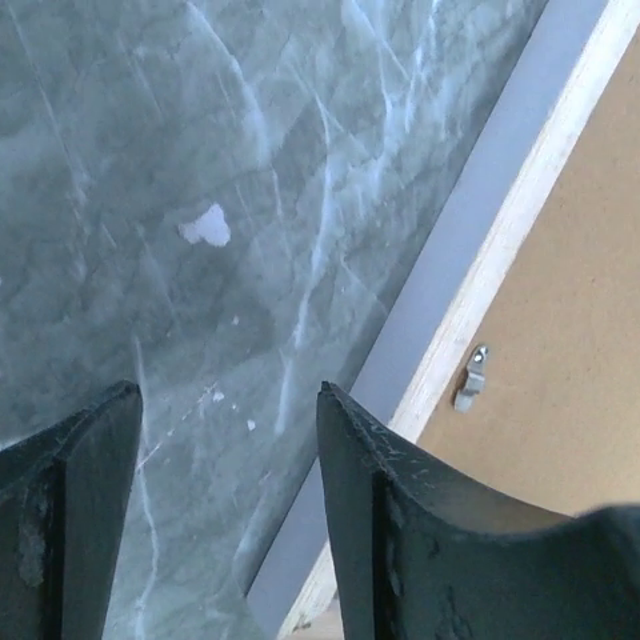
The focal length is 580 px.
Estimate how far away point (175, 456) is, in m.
0.166
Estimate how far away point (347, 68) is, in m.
0.148
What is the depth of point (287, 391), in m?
0.175
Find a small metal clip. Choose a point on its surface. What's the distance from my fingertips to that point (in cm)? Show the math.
Where the fingertips would meet: pixel (225, 391), depth: about 14.9 cm
Small metal clip: pixel (476, 376), depth: about 19.7 cm
Ahead = object depth - fingertip depth = 19.7 - 14.9 = 4.8 cm
Right of the fingertips: about 8.4 cm
Down from the fingertips: about 0.1 cm
Total distance = sqrt(ahead^2 + right^2 + down^2) = sqrt(4.8^2 + 8.4^2 + 0.1^2) = 9.7 cm
